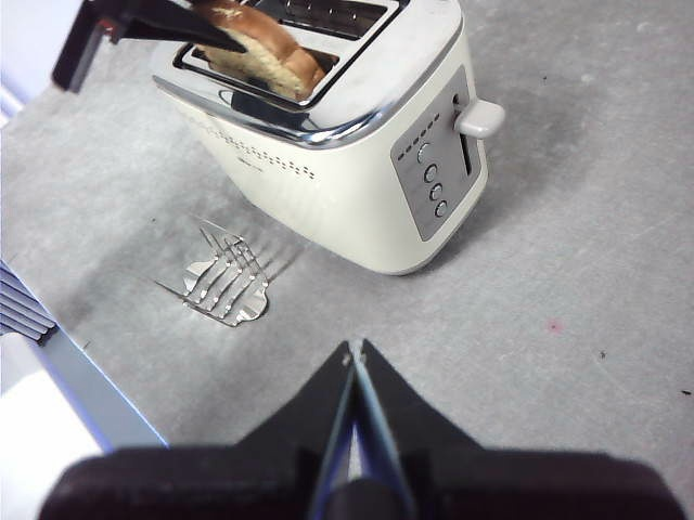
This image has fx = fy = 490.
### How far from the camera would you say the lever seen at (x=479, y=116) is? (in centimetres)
Roughly 32.7 cm from the viewpoint.

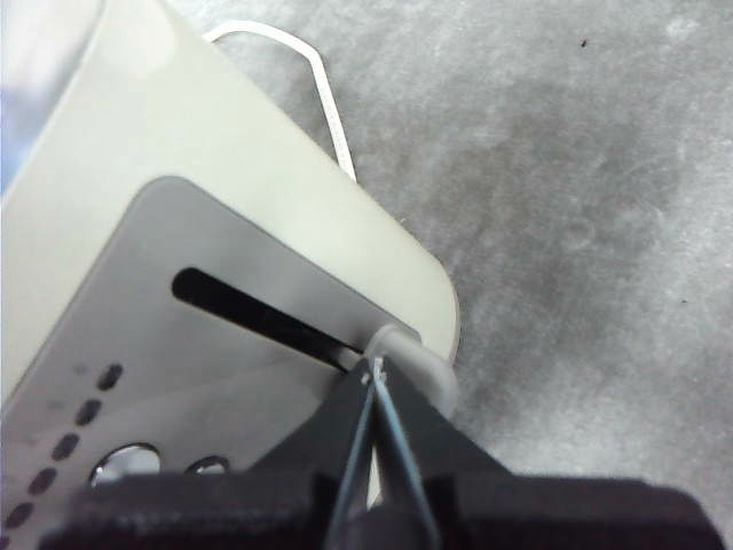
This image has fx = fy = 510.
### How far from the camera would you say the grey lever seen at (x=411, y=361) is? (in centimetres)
Roughly 14.5 cm from the viewpoint.

